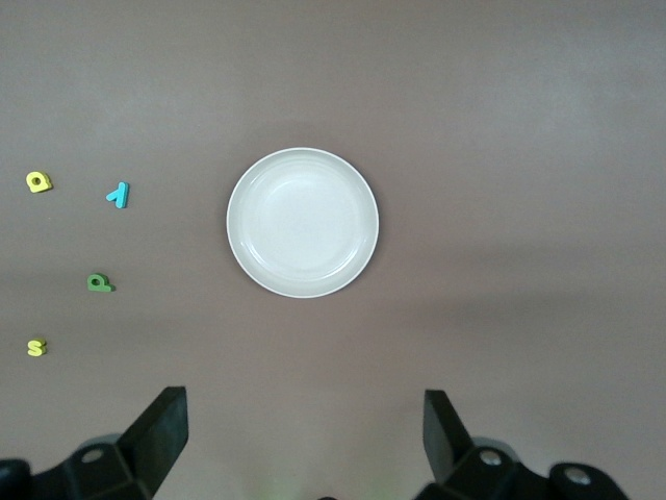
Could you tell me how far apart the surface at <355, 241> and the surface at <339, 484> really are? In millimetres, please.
Roughly 402 mm.
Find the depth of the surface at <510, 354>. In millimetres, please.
Looks like 597 mm.
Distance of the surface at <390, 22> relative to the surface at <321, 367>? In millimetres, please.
Best guess: 477 mm.
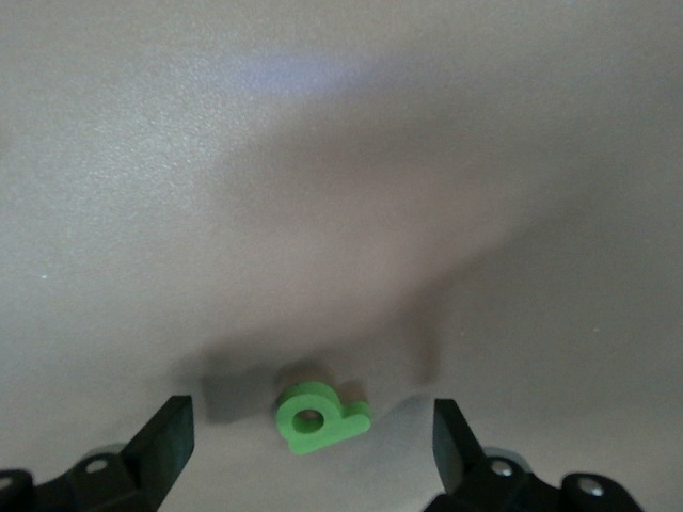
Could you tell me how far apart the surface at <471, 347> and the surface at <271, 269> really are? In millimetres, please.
Roughly 77 mm.
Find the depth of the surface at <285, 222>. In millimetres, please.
Looks like 138 mm.
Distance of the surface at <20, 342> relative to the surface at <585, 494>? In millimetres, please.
Best guess: 184 mm.
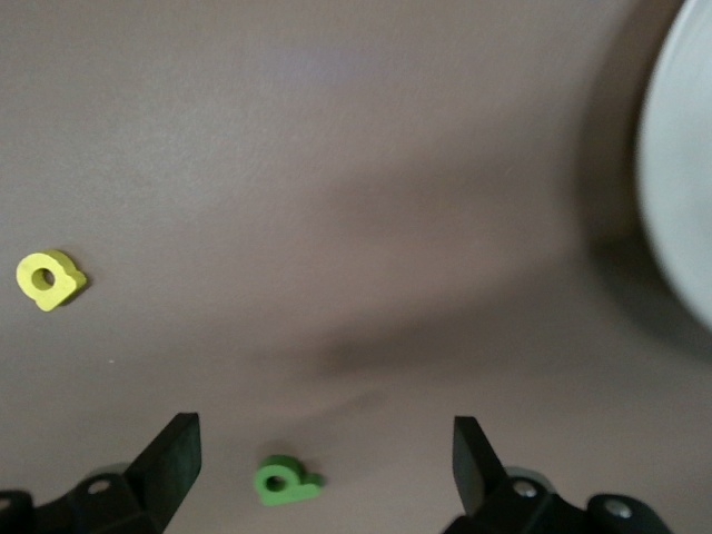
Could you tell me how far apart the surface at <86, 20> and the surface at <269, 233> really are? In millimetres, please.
Roughly 116 mm.
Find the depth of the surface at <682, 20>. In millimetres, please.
Looks like 144 mm.
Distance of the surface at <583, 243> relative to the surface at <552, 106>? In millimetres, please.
Best guess: 61 mm.
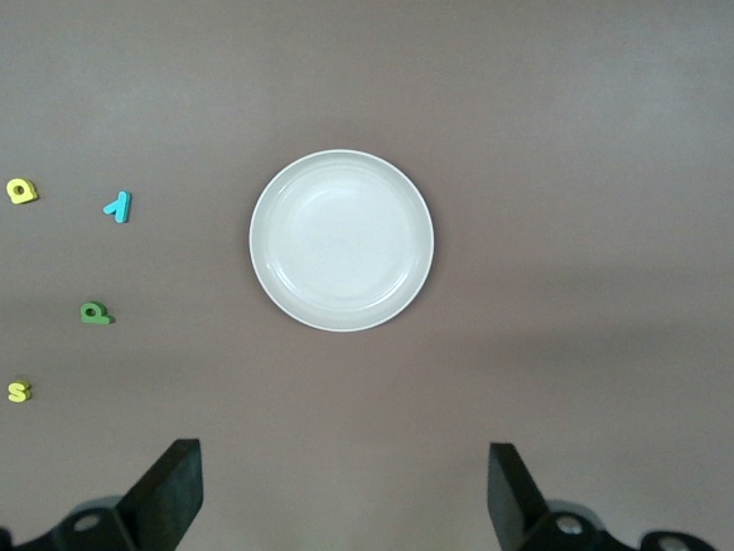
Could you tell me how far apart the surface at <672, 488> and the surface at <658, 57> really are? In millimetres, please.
Roughly 526 mm.
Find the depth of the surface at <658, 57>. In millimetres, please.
Looks like 504 mm.
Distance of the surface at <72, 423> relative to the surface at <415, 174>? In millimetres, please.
Best guess: 515 mm.
